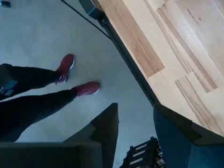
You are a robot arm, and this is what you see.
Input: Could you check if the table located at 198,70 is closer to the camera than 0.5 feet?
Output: No
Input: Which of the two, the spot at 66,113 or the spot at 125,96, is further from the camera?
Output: The spot at 66,113
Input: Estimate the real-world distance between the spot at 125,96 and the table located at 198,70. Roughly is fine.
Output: ~3 feet
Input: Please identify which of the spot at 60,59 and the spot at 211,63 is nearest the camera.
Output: The spot at 211,63
